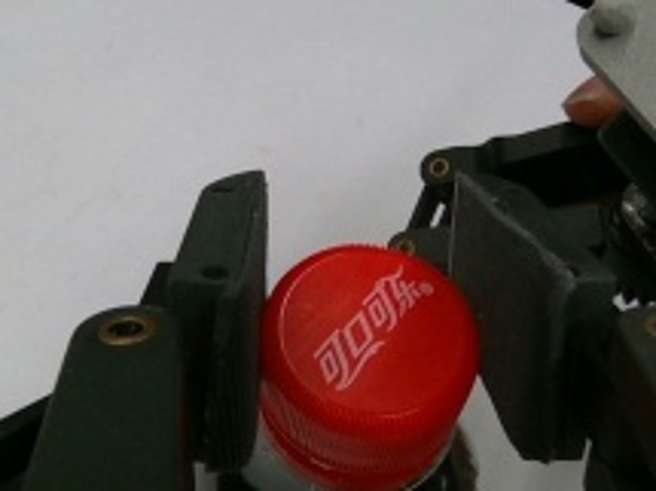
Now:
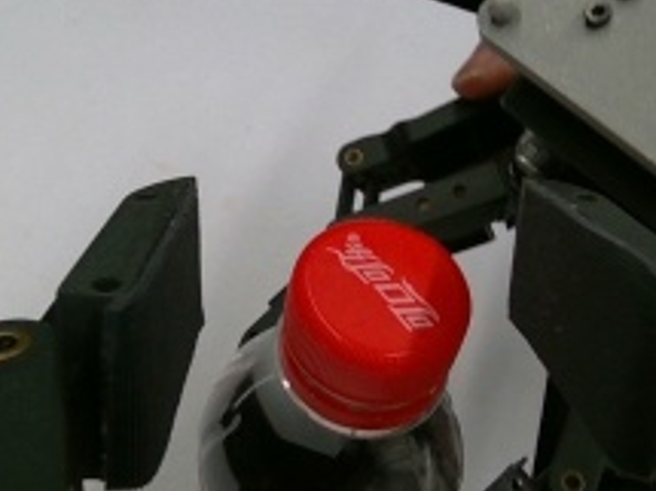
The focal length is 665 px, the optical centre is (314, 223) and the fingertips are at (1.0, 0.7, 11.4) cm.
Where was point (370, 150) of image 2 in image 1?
[458, 163]
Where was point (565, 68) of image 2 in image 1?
out of view
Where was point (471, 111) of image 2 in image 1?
[582, 139]
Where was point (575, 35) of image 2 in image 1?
out of view
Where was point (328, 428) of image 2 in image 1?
[307, 489]
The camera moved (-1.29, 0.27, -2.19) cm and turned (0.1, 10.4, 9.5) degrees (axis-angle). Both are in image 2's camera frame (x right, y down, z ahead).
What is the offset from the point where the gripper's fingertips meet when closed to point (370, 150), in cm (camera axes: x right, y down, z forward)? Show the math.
In image 1: (458, 163)
Lens distortion: small
With the camera's turn undone = (458, 163) rotated by (-0.1, -10.4, -9.5) degrees = (324, 153)
Disparity in x = 324 - 370 = -46 px
Pixels from centre = 324 - 314 = 10 px
Depth = (focal length * move right - pixels from centre * move ahead) / disparity = (665 * (-1.29) - 10 * (-2.19)) / (-46) = (-857.85 - (-21.9)) / (-46) = -835.95 / (-46) = 18.2 cm
Right of the camera = (x - centre x) * depth / focal length = (370 - 314) * 18.2 / 665 = 1.5 cm
Down from the camera = (y - centre y) * depth / focal length = (150 - 223) * 18.2 / 665 = -2.0 cm
Offset = (right, down, depth) - fingertips = (1.5, -2.0, 18.2) - (1.0, 0.7, 11.4) = (0.5, -2.7, 6.8) cm
Would closing now pinch that exact spot? no
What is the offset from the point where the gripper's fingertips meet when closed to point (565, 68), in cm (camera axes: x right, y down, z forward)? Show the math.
In image 1: out of view, so can't triangulate
Depth: about 11.9 cm
Right of the camera = (x - centre x) * depth / focal length = (565 - 314) * 11.9 / 665 = 4.5 cm
Down from the camera = (y - centre y) * depth / focal length = (68 - 223) * 11.9 / 665 = -2.8 cm
Offset = (right, down, depth) - fingertips = (4.5, -2.8, 11.9) - (1.0, 0.7, 11.4) = (3.5, -3.5, 0.5) cm
Would closing now pinch that exact spot? no
